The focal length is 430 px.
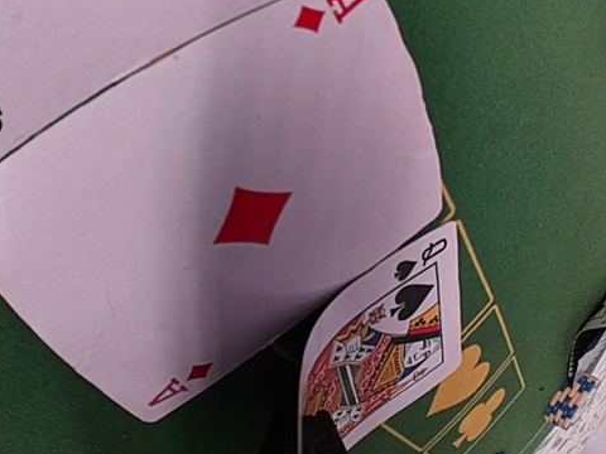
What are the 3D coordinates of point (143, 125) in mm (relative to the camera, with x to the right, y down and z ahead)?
(-24, -15, 61)

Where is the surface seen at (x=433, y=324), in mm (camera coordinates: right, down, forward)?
(37, 28, 117)

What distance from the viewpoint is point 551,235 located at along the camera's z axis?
13.7 cm

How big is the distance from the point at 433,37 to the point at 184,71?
0.053 metres

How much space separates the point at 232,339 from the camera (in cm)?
8.5

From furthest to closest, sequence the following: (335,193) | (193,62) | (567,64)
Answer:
(567,64) > (335,193) > (193,62)

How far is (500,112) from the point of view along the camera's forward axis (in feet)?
0.330

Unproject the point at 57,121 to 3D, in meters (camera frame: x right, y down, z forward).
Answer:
(-0.036, -0.015, 0.054)

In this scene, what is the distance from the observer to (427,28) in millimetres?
80

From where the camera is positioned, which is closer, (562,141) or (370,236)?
(370,236)

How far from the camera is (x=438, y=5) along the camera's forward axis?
0.080 metres

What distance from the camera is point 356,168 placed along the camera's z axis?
83 millimetres

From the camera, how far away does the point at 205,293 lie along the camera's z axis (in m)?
0.077

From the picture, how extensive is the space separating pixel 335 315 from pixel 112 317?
0.048m

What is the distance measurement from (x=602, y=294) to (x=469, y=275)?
0.147 meters

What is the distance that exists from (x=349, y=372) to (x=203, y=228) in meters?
0.057

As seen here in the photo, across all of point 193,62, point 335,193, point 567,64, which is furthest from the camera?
point 567,64

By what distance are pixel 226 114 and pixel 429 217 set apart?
5.5 cm

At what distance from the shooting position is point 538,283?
14.5 centimetres

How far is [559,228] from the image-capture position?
5.50 inches

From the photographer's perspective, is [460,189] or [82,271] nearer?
[82,271]

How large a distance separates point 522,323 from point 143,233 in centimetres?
14.4

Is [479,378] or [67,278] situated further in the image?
[479,378]
